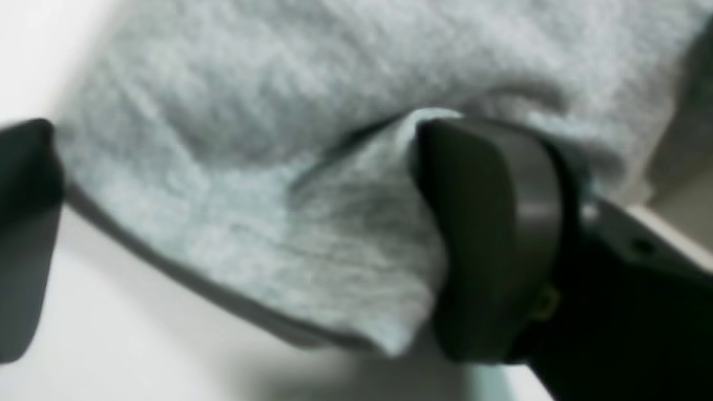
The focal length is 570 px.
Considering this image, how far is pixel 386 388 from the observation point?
4.17 inches

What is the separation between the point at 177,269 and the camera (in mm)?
106

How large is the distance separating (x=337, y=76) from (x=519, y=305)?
0.051m

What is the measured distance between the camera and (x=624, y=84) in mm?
119

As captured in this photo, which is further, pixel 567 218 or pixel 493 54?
pixel 493 54

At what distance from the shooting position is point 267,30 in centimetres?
10.5

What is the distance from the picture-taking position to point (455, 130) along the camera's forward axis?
8.7 cm

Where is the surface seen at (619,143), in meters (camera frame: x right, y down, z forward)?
(0.048, -0.011, 0.118)

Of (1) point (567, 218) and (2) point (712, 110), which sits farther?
(2) point (712, 110)

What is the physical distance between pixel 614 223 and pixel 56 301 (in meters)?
0.094

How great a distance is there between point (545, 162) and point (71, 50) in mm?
101

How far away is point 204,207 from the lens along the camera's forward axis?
105 millimetres

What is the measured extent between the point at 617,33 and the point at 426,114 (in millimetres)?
41

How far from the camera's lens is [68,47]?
0.394 feet

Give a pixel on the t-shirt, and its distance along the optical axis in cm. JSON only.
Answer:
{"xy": [306, 71], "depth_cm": 10.6}

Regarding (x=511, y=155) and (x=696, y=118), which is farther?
(x=696, y=118)

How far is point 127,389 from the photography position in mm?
98

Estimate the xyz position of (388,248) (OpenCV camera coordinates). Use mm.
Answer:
(5, 9, 105)
